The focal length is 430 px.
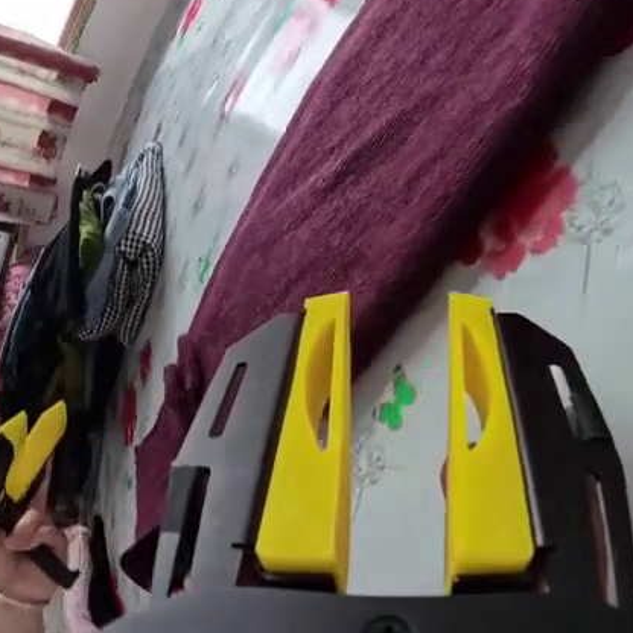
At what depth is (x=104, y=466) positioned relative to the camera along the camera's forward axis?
3.097ft

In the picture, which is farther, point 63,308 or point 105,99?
point 105,99

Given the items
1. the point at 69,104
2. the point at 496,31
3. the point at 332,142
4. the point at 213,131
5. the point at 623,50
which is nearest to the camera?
the point at 623,50

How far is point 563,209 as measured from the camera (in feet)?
0.524

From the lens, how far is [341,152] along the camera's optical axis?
26.8cm

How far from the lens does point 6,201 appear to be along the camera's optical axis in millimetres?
1432

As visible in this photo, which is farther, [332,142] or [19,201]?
[19,201]

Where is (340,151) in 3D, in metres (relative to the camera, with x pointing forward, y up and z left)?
(0.270, 0.108, -0.014)

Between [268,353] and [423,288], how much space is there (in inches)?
5.45

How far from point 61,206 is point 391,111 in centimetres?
176.3

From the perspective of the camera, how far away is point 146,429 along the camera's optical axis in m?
0.641

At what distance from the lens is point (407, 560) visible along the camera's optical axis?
0.199 metres

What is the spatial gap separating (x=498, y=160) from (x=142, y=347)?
2.208 ft

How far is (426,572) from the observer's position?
0.188m

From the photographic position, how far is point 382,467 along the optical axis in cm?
22.3

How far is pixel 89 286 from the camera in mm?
640

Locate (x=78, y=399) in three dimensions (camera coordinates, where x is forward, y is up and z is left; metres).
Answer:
(0.896, -0.186, 0.546)

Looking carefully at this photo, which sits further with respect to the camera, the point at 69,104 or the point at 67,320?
the point at 69,104

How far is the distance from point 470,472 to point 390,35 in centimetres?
27.9

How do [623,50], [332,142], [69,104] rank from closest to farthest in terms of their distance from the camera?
[623,50] → [332,142] → [69,104]

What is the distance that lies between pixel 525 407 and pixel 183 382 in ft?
1.313

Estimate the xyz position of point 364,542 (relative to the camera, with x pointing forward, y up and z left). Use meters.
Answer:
(0.225, -0.129, -0.025)

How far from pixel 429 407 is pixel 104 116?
1698 mm
